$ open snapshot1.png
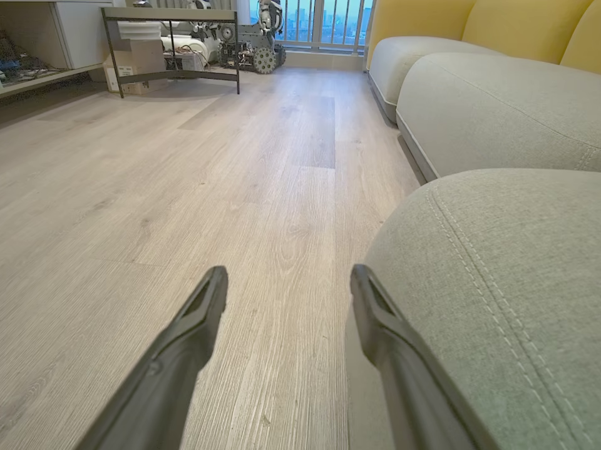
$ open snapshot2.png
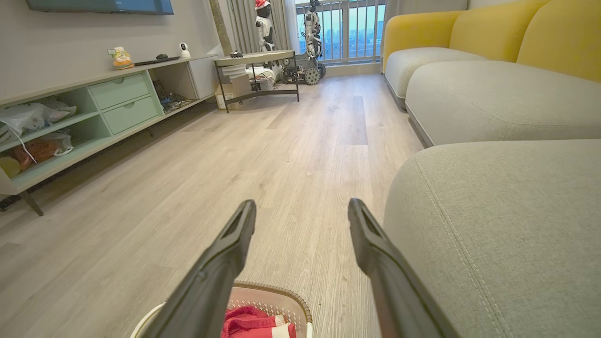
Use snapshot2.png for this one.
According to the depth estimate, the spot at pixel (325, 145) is 142 centimeters from the camera.
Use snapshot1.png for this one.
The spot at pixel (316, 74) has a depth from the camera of 294 centimeters.
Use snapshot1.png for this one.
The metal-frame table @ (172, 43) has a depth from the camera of 224 centimeters.
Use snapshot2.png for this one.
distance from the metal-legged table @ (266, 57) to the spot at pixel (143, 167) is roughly 141 centimeters
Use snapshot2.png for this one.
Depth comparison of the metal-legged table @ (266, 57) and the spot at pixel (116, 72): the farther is the metal-legged table @ (266, 57).
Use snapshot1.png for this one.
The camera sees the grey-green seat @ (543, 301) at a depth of 17 centimeters.
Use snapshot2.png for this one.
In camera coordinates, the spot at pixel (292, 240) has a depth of 78 centimeters.
